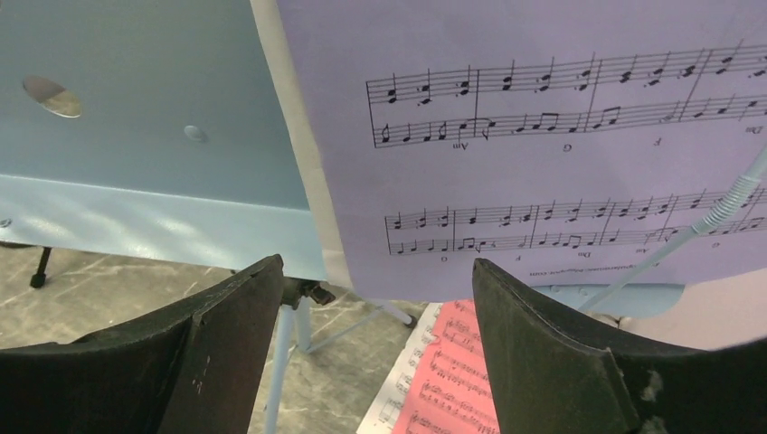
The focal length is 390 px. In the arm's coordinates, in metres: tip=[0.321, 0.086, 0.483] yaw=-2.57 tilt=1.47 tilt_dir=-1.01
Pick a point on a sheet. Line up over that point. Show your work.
Sheet: at (539, 127)
Where the gripper would land: (367, 296)
Offset right in the image ≈ 0.043 m
Offset up in the image ≈ 0.021 m
Image right, in the arm's axes = (cos(yaw), sin(yaw)) = (cos(-2.57), sin(-2.57)) = (-0.841, -0.541)
Image up, in the arm's axes = (-sin(yaw), cos(yaw)) = (0.541, -0.841)
Move = offset right × image right + offset up × image up = 0.043 × (-0.841, -0.541) + 0.021 × (0.541, -0.841) = (-0.025, -0.041) m
Goal = tip + move = (0.321, 0.086) + (-0.025, -0.041) = (0.296, 0.045) m
Distance to move = √((-0.025)² + (-0.041)²) = 0.048 m
Already lined up (within 0.02 m)? 0.048 ≥ 0.02, so no
